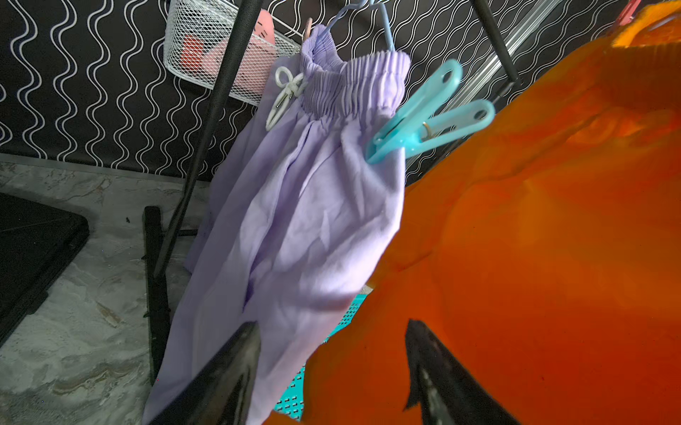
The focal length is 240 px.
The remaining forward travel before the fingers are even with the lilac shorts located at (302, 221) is 6.9cm.
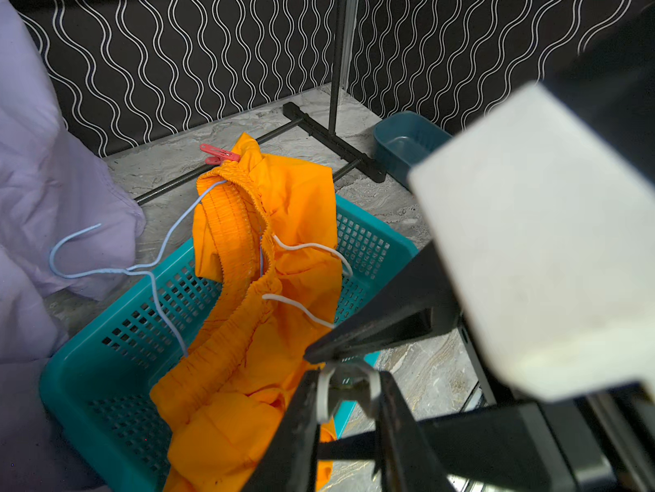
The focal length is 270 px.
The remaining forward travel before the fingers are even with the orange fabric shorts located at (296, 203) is 30.3cm.
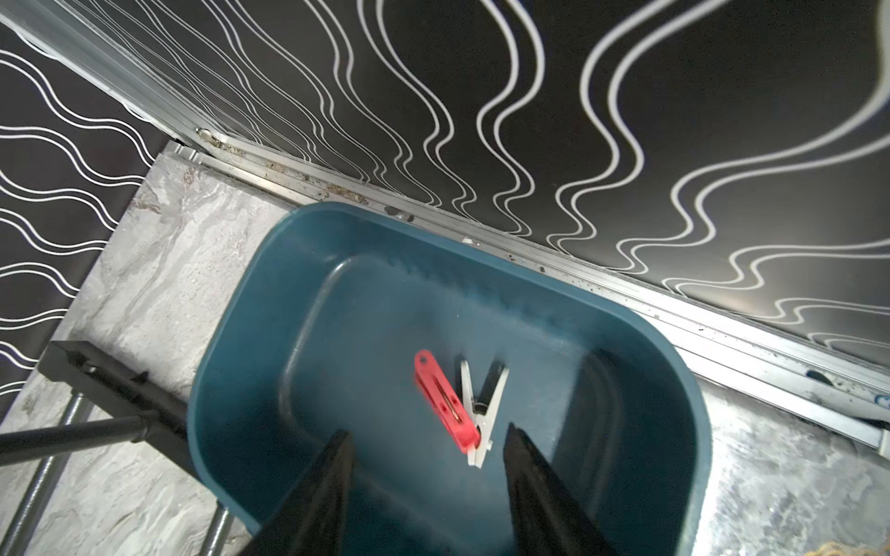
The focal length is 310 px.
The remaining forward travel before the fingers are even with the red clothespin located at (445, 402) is 7.8cm.
